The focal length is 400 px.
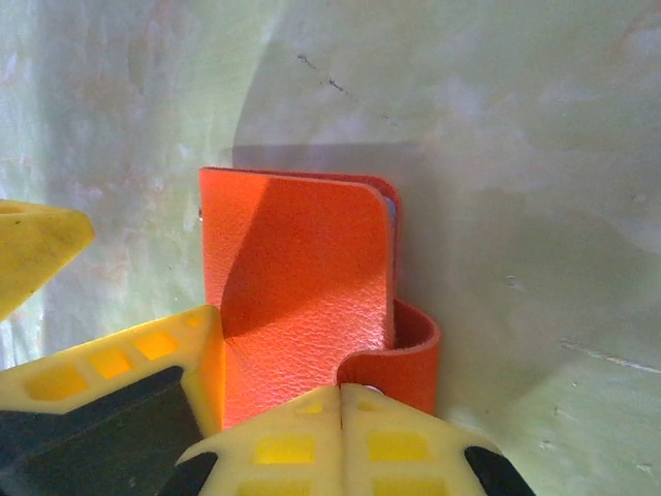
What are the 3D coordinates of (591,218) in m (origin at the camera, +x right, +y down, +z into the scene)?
(0.048, -0.006, 0.074)

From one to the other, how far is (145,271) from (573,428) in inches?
6.77

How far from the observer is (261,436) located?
0.070 m

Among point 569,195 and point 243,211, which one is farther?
point 243,211

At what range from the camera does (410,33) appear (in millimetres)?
89

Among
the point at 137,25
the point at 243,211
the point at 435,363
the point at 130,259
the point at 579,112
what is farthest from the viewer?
the point at 130,259

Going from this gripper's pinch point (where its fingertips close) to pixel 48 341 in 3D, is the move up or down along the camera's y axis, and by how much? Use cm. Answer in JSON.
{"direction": "down", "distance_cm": 3.3}

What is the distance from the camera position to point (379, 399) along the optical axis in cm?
8.2

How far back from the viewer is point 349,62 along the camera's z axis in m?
0.099

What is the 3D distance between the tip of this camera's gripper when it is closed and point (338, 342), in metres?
0.016

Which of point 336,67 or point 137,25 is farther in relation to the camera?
point 137,25

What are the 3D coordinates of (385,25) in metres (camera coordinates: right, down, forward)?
(0.012, -0.051, 0.092)

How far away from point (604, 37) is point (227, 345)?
0.398ft

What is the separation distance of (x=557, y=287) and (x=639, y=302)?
0.013 meters

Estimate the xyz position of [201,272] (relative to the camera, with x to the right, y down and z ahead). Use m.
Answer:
(-0.051, 0.009, 0.155)

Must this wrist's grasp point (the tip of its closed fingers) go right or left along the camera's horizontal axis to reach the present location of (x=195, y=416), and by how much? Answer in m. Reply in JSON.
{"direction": "left", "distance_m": 0.036}

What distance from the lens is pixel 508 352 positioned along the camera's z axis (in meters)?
0.088

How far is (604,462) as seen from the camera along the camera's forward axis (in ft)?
0.260

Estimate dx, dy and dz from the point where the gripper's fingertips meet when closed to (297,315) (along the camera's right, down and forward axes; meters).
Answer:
(-0.011, -0.018, 0.017)

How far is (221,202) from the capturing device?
0.119 meters

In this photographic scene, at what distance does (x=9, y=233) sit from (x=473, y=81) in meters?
0.178

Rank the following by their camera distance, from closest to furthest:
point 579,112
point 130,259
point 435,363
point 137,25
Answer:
point 579,112, point 435,363, point 137,25, point 130,259

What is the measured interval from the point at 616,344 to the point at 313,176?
78mm

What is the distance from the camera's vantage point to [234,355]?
0.419ft

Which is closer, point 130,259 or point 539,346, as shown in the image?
point 539,346

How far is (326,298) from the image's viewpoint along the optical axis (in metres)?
0.102

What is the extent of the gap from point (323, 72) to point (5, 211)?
152 mm
